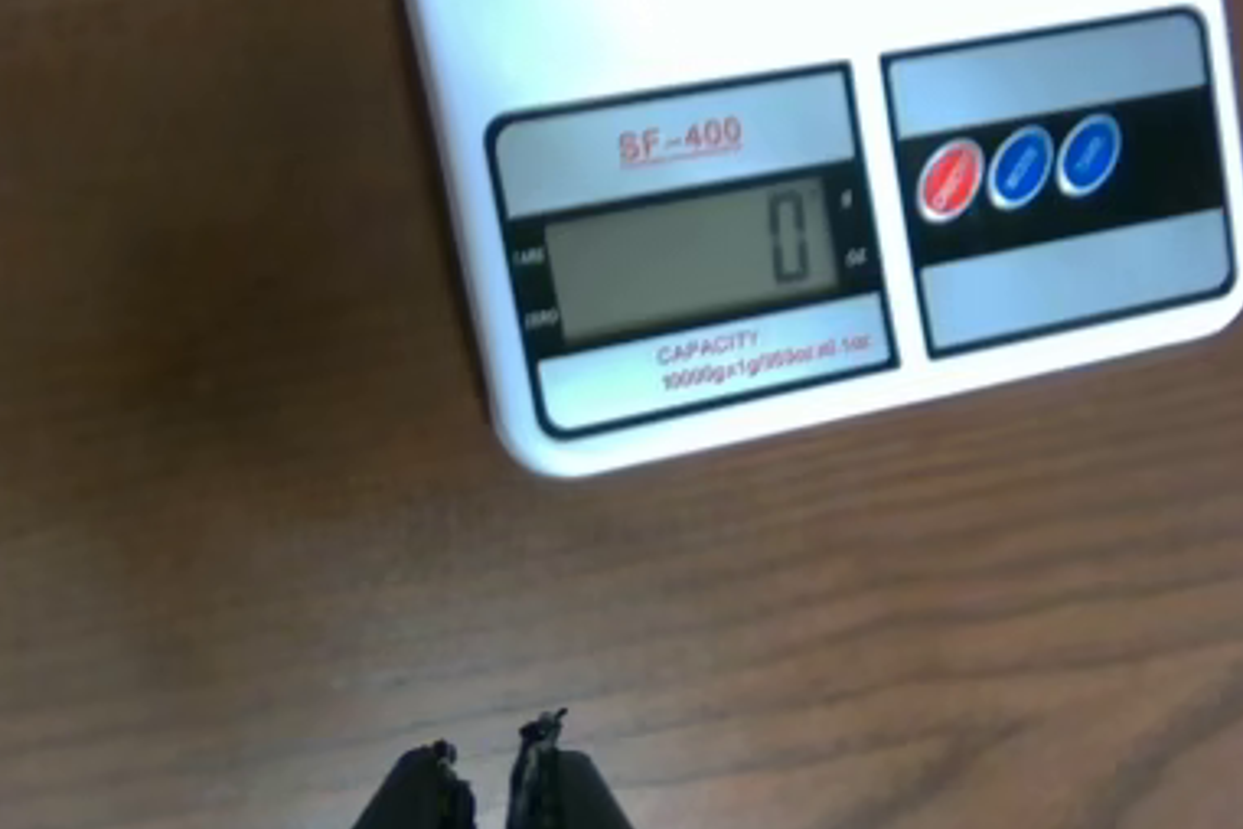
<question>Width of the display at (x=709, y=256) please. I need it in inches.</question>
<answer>Probably around 0.8 in.</answer>
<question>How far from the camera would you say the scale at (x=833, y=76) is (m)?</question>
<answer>It's roughly 0.187 m from the lens.</answer>
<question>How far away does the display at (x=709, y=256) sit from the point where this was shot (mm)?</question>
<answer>The camera is 184 mm from the display at (x=709, y=256).</answer>
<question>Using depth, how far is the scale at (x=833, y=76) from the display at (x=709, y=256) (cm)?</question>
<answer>It's about 3.9 cm.</answer>
